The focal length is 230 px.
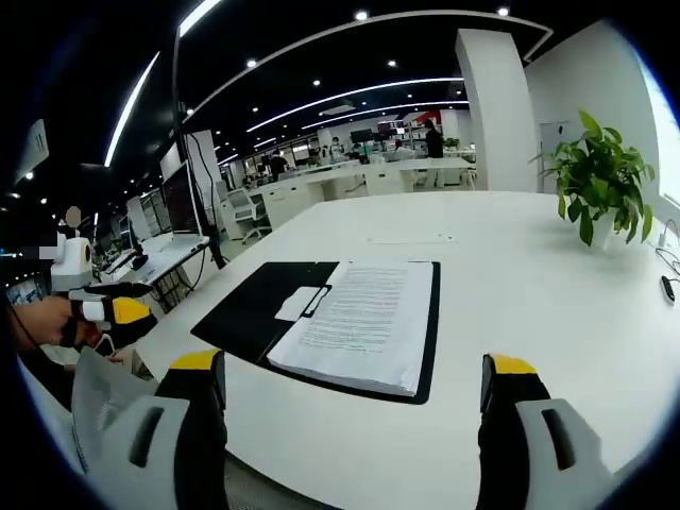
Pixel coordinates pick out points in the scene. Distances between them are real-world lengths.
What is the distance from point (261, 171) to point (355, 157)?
8.120ft

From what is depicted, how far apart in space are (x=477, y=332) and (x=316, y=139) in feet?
20.617

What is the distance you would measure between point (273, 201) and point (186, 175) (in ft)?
8.286

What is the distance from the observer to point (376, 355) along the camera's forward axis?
27.2cm

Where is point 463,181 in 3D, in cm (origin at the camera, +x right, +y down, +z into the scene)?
(242.3, -168.7, 409.4)

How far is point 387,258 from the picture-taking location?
523 millimetres

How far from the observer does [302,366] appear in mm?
278

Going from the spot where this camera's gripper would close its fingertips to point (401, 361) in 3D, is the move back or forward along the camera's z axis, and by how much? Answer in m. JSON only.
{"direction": "forward", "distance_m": 0.129}

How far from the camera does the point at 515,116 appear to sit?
5.395ft

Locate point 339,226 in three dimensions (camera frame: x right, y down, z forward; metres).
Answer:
(-0.034, -0.123, 0.805)

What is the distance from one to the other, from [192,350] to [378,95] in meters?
6.750

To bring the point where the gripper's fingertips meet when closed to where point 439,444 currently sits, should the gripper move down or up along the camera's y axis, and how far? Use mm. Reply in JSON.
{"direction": "down", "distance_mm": 125}

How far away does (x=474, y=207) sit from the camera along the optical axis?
29.23 inches

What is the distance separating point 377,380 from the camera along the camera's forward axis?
0.768 ft

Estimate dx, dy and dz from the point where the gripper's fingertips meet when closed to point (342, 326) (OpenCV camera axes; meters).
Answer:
(-0.014, 0.040, 0.211)

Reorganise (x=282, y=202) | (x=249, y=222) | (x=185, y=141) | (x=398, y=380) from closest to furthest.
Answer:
1. (x=398, y=380)
2. (x=185, y=141)
3. (x=282, y=202)
4. (x=249, y=222)

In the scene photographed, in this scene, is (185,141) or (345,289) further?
(185,141)

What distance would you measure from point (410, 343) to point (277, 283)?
359mm

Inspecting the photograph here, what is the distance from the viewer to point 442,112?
16.440 feet

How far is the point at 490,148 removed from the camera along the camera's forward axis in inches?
78.13

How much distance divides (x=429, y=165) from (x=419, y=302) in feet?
7.952

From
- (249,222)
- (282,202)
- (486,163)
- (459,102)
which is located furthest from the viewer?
(459,102)

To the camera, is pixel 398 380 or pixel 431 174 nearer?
pixel 398 380

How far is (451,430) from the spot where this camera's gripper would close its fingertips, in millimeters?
161

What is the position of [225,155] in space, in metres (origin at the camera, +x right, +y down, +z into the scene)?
(-3.398, -2.906, 5.026)

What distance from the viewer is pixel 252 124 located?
4735 mm

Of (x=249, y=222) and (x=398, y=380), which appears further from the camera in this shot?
(x=249, y=222)
